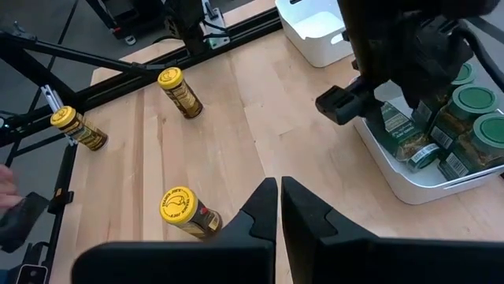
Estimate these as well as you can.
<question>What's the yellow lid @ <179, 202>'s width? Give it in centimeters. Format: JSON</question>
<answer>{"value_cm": 4.8}</answer>
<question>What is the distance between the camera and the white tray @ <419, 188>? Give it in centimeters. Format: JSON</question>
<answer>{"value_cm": 29.1}</answer>
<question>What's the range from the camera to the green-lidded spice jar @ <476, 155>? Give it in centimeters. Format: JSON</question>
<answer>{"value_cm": 27.7}</answer>
